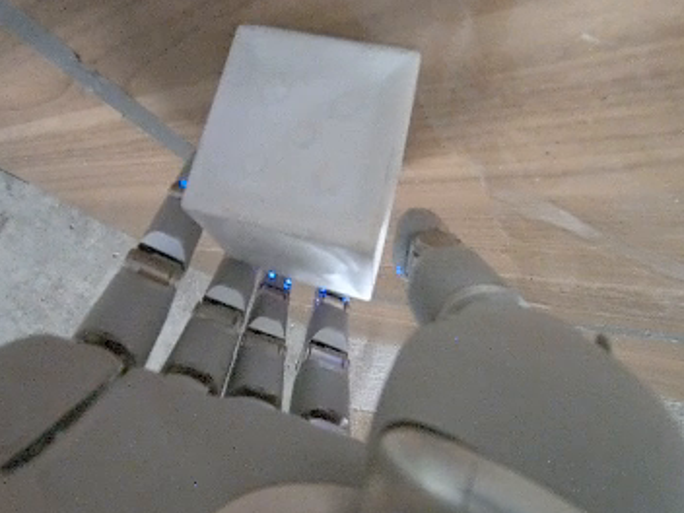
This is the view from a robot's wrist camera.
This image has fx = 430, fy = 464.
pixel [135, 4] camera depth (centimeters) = 13
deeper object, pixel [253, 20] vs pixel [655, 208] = pixel [655, 208]
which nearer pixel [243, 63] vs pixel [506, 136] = pixel [243, 63]
